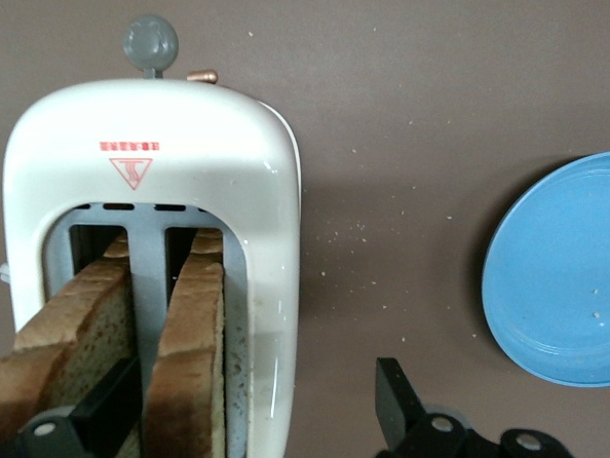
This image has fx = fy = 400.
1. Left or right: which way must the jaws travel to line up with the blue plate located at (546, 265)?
Confirmed: right.
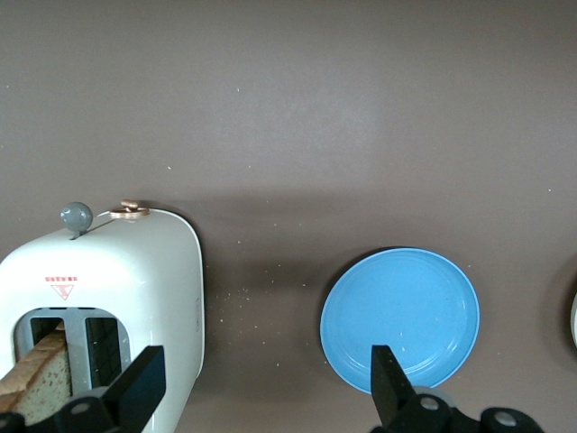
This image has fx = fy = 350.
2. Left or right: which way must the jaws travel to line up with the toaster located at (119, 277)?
Confirmed: left.
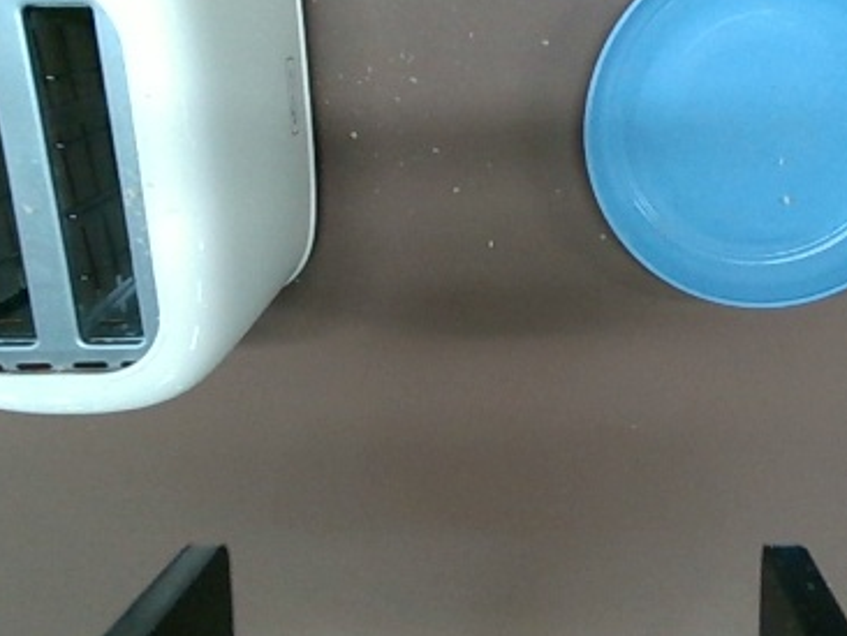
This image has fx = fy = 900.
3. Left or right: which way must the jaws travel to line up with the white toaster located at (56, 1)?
Confirmed: left.
